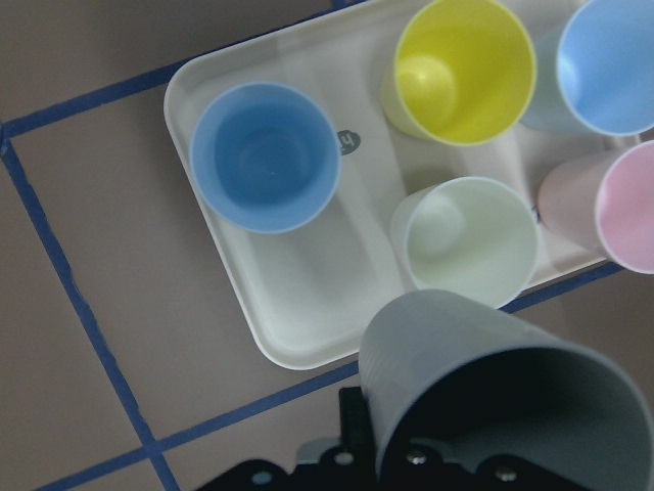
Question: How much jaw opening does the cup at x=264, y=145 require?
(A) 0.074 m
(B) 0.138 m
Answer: A

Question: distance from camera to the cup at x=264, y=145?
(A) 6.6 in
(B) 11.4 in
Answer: B

